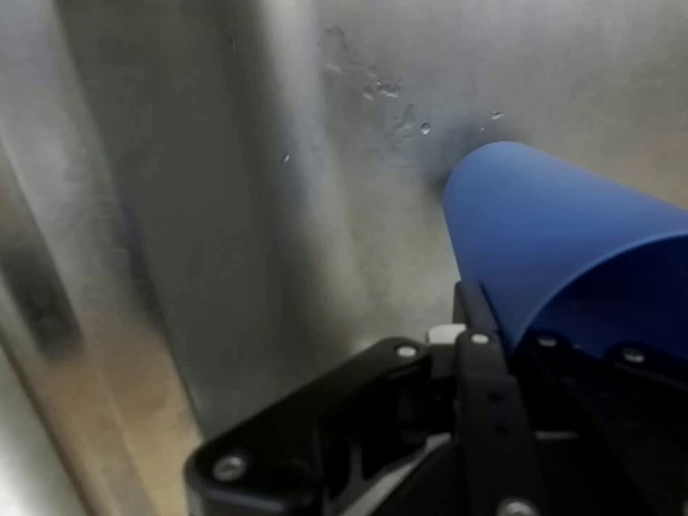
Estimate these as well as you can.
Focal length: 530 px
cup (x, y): (552, 214)
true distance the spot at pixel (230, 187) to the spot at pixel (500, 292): 12.2 cm
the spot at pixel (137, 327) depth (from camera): 13.5 cm
